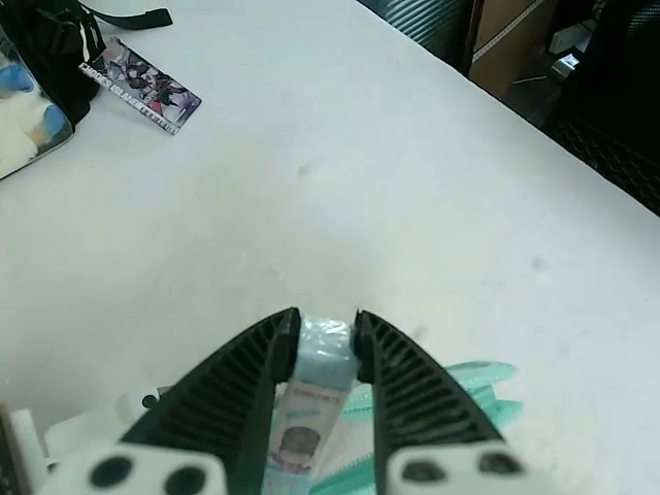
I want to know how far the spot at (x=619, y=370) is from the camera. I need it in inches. 14.4 inches.
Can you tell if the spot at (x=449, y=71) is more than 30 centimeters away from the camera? Yep.
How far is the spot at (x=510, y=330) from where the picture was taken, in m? 0.379 meters.
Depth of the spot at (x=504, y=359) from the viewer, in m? 0.368 meters.
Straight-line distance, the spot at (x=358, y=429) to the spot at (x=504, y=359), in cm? 12.8 centimeters.
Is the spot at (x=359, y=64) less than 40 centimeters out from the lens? Nope.
